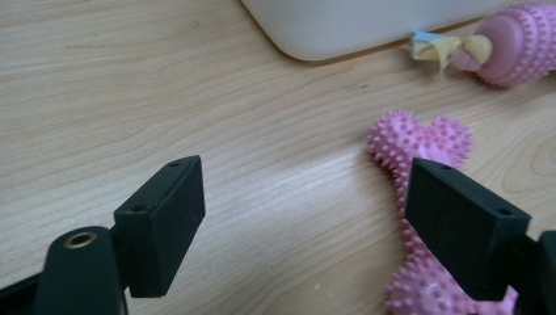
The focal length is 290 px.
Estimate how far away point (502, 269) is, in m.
0.065
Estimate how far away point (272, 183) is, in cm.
16.4
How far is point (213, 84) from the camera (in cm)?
19.9
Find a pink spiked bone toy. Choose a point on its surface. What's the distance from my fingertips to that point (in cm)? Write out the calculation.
Where the fingertips would meet: at (302, 176), depth ≈ 11.4 cm
Pink spiked bone toy: at (508, 53), depth ≈ 19.3 cm
Ahead = object depth − fingertip depth = 19.3 − 11.4 = 7.9 cm
Right of the fingertips ≈ 14.8 cm
Down from the fingertips ≈ -7.9 cm
Distance = √(ahead² + right² + down²) = √(7.9² + 14.8² + (-7.9)²) = 18.5 cm
